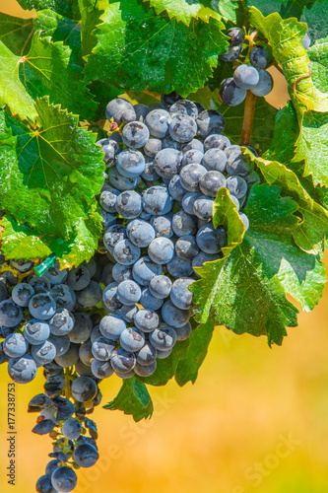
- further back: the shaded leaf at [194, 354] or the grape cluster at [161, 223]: shaded leaf
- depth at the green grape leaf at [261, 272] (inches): 14.4
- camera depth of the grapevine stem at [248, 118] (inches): 14.6
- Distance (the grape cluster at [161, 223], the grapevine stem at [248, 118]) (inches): 2.8
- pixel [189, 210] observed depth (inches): 13.8
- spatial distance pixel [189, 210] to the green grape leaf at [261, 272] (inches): 2.0
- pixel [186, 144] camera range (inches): 14.2
